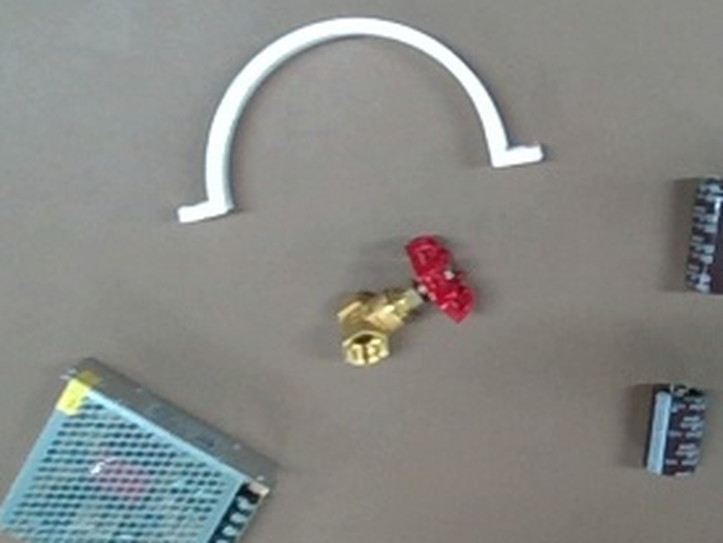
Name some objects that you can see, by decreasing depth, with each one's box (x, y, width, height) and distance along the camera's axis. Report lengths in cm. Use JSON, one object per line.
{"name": "black capacitor", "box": [645, 384, 62, 91], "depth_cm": 56.1}
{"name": "brass valve", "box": [337, 235, 138, 130], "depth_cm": 55.1}

